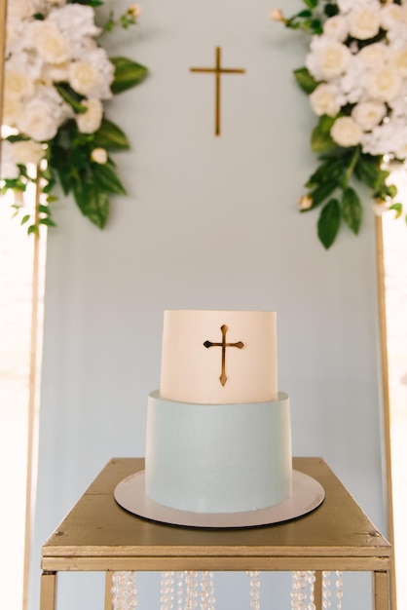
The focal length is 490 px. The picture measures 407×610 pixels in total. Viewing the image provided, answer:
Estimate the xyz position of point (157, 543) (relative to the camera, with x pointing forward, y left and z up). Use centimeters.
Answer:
(62, 6, -30)

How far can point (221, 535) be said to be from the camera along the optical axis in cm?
64

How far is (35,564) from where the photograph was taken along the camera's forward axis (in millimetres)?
1227

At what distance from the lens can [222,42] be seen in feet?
4.47

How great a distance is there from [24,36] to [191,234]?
2.04 ft

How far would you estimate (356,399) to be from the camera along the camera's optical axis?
1.30m

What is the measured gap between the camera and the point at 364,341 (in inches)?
51.3

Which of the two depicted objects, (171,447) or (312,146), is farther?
(312,146)

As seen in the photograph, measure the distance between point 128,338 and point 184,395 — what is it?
59cm

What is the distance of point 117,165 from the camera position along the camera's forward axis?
134 centimetres

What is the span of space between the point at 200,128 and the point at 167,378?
33.0 inches

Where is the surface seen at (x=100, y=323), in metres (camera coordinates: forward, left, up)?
(1.30, 0.27, -0.05)

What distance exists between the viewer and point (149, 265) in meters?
1.32

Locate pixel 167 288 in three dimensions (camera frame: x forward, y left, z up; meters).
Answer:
(1.32, 0.09, 0.04)

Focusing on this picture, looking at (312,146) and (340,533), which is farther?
(312,146)

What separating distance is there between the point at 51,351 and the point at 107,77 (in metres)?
0.72

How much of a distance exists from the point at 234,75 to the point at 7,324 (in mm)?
906

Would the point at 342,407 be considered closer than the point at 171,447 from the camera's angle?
No

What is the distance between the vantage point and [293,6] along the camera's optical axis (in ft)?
4.52

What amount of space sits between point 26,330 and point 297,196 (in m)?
0.80

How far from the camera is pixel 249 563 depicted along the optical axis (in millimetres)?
610
